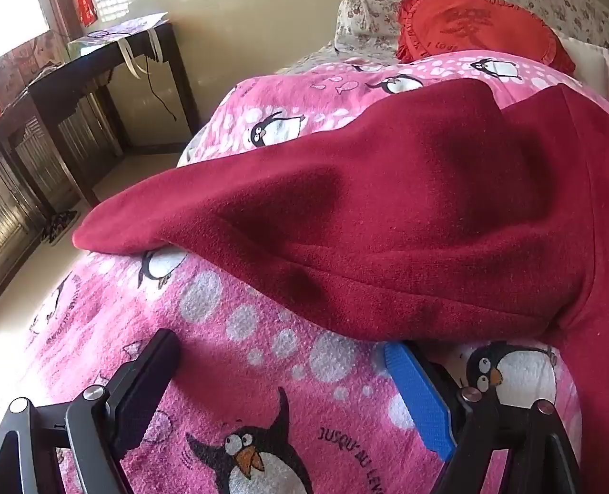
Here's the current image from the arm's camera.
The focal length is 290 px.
From where this photo was taken, how far away is the pink penguin blanket located at [266, 377]? Use metres. Leave out the unit.
0.101

depth of pixel [333, 26]
Use metres. Leave out the unit.
0.929

Tell me the distance from the viewpoint to pixel [268, 484]. Use metres. Leave out the unit.
0.074

what is distance between the pink penguin blanket located at [266, 377] and pixel [494, 137]
Use metres. Leave out the unit.
0.149

Where along the depth axis is pixel [494, 137], counting from the camera? Use metres. Leave out the unit.
0.114

